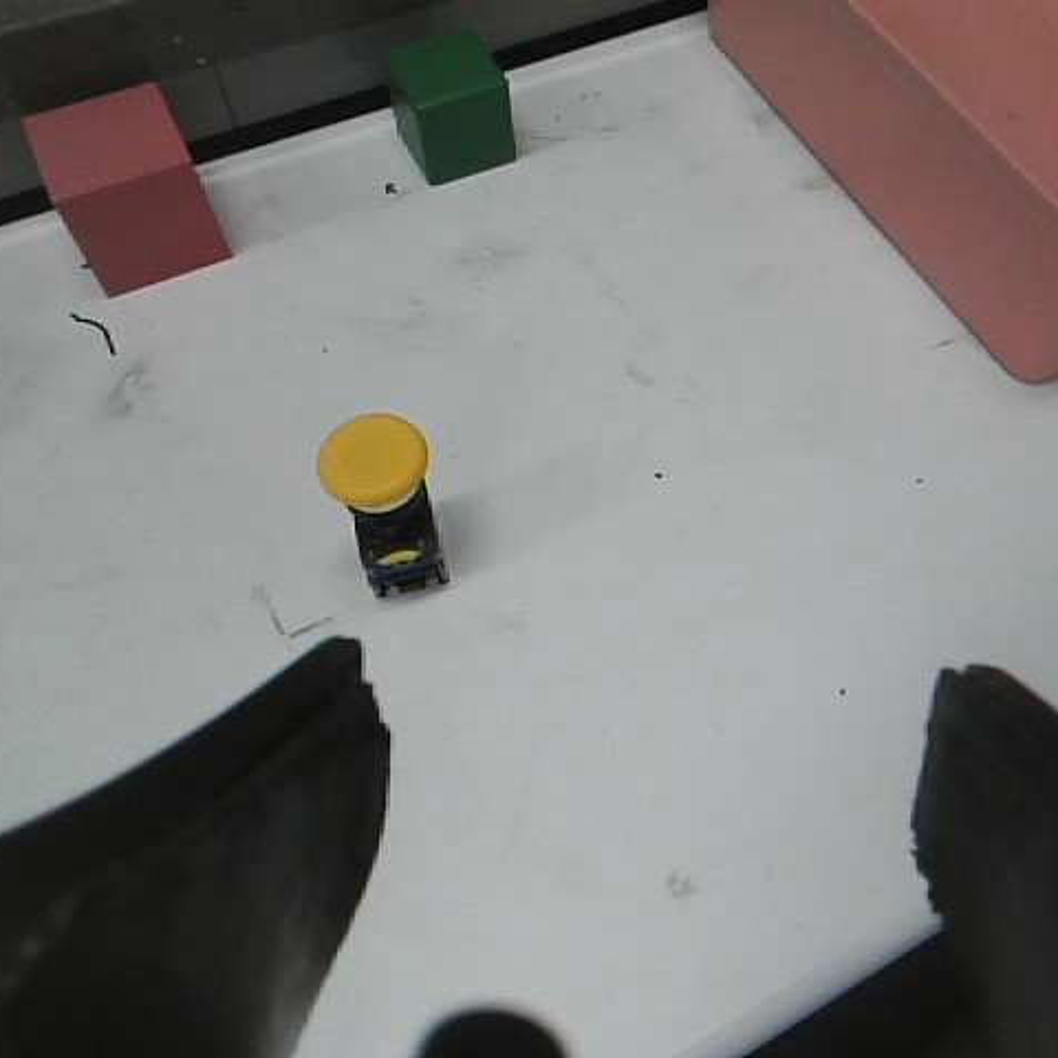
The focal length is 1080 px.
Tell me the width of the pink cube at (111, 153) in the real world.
5.6 cm
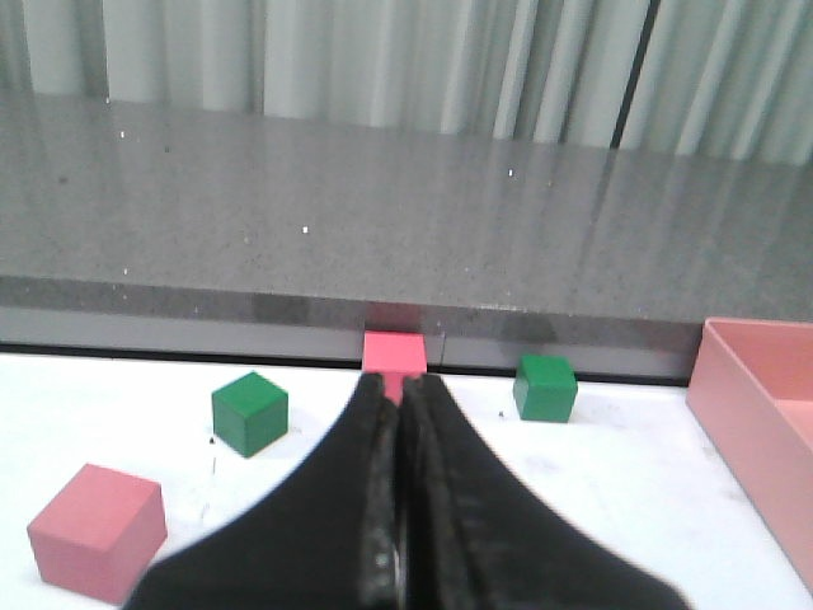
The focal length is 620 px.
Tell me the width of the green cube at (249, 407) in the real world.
6.9 cm
